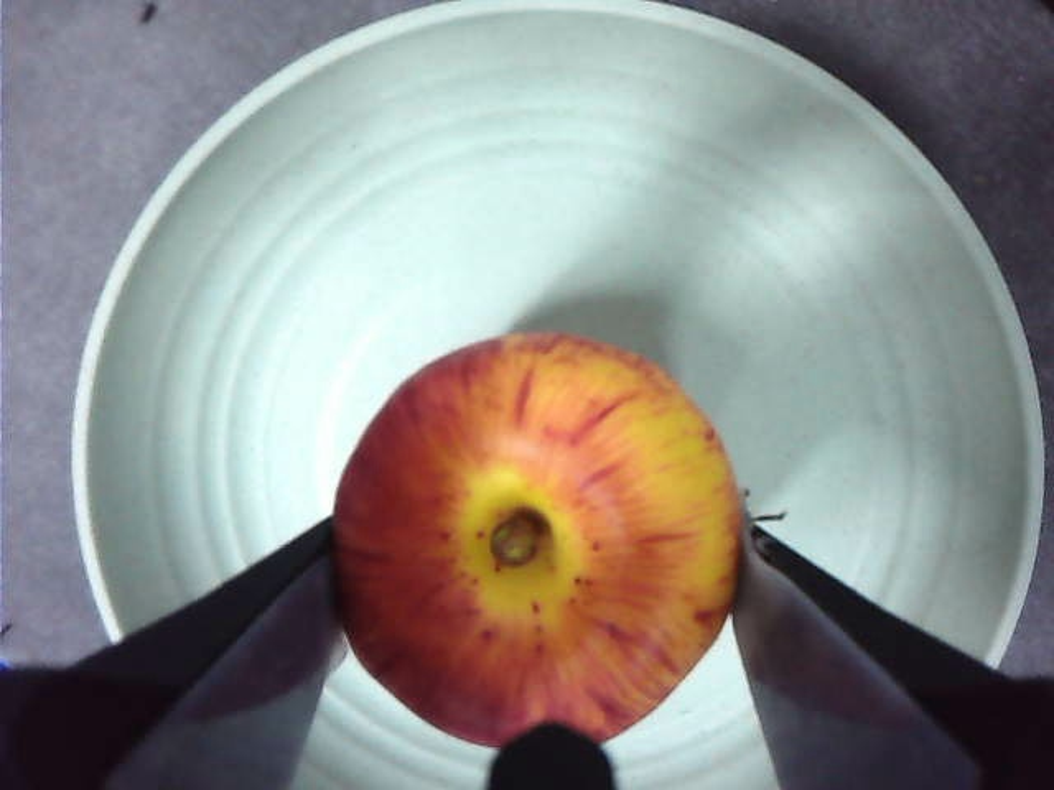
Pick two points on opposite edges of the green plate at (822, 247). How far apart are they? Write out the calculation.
Physical size ~ 18.7 cm
Edge pixels: (97, 311), (1021, 337)
Apparent size = sqrt((1021 - 97)**2 + (337 - 311)**2) = 924 px
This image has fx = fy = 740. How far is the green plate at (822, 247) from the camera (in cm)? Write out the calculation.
Depth = focal length * physical size / apparent size = 740 * 18.7 / 924 = 15.0 cm
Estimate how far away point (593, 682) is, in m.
0.109
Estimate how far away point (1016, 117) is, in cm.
16.2
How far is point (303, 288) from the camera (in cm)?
16.9
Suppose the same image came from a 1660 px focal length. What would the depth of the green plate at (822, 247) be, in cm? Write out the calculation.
Depth = focal length * physical size / apparent size = 1660 * 18.7 / 924 = 33.6 cm
